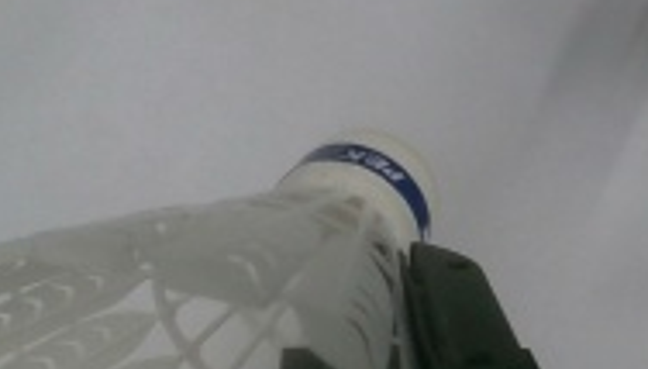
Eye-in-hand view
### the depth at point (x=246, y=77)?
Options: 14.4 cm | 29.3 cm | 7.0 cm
29.3 cm

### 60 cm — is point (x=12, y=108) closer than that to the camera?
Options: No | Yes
Yes

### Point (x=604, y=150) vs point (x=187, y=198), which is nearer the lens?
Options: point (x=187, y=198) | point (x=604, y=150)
point (x=187, y=198)

